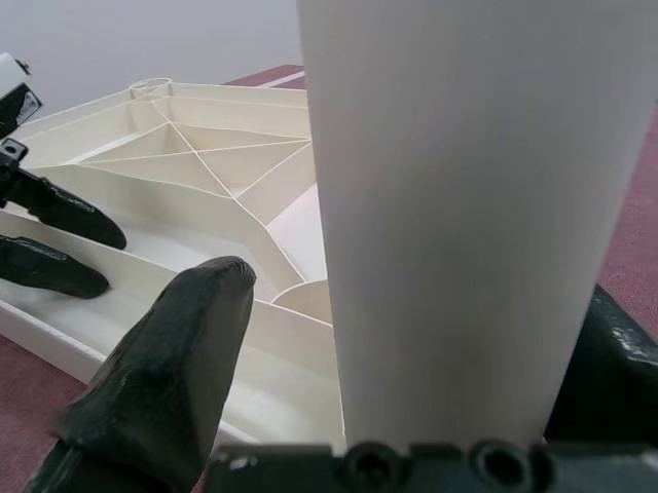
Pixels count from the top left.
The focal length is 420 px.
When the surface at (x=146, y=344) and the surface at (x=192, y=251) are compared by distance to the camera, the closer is the surface at (x=146, y=344).
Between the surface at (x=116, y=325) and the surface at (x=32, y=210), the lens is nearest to the surface at (x=116, y=325).
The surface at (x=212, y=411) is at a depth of 7 cm.
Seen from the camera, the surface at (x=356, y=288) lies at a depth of 6 cm.
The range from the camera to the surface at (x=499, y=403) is 6 cm.
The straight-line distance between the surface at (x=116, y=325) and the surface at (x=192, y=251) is 6 cm.
